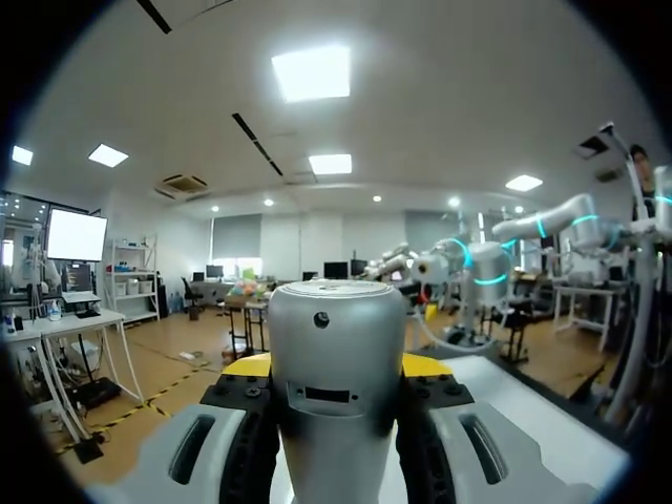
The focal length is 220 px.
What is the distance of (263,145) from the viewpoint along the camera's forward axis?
2445 millimetres

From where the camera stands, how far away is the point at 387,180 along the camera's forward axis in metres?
3.79

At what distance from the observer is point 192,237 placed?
480.9 cm

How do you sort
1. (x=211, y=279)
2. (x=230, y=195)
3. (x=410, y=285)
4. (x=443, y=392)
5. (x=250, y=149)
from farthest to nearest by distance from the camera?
(x=211, y=279)
(x=230, y=195)
(x=250, y=149)
(x=410, y=285)
(x=443, y=392)

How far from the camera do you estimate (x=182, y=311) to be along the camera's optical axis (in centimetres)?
429.0

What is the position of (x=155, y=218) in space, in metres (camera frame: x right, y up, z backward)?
(-4.076, 0.900, -3.575)

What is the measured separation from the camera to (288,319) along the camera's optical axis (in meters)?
0.07

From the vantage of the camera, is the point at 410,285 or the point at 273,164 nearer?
the point at 410,285

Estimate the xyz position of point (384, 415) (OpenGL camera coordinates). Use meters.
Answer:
(0.017, -0.060, -0.069)

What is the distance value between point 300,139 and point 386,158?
50.99 inches

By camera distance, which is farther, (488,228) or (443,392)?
(488,228)

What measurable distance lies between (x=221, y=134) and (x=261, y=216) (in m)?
3.13

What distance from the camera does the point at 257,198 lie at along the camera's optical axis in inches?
167.10

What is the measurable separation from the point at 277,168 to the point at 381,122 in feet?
5.99

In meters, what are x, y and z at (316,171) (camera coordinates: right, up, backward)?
(-0.399, 1.426, -3.391)

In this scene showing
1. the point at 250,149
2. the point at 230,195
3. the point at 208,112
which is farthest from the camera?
the point at 230,195

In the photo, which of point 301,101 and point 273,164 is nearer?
point 301,101

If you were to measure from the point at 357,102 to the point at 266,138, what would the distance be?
1.19 meters

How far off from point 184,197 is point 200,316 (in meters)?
2.59

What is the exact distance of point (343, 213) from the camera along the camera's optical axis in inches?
200.58

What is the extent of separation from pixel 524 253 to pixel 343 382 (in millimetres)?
5523

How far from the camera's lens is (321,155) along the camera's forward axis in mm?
2890

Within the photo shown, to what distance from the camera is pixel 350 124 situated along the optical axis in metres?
2.16
